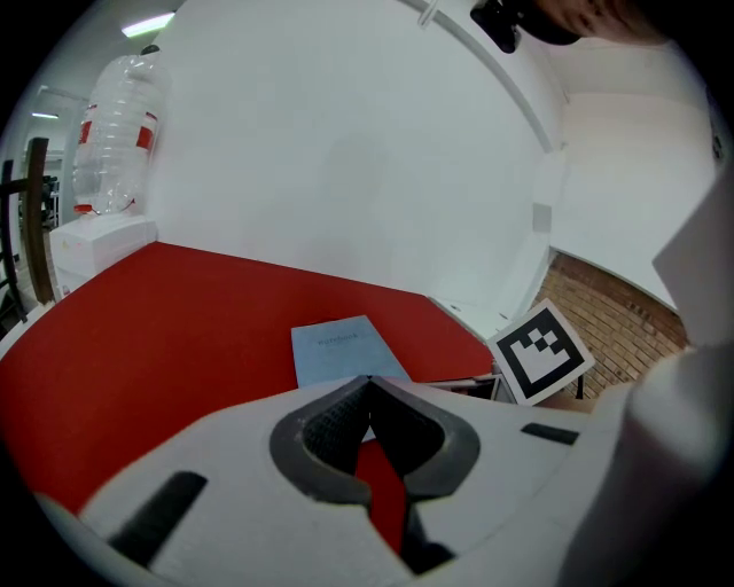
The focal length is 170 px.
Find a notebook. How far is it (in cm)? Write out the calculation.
Location: (341, 351)
Endpoints: (293, 353), (388, 348)
Size in pixels = √((388 − 293)² + (353 − 348)²) = 95 px
Real size ≈ 15.7 cm
Depth = focal length × real size ÷ size in pixels = 170 × 15.7 ÷ 95 = 28.1 cm
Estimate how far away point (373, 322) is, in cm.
45.0
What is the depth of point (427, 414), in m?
0.061
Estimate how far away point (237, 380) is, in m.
0.184
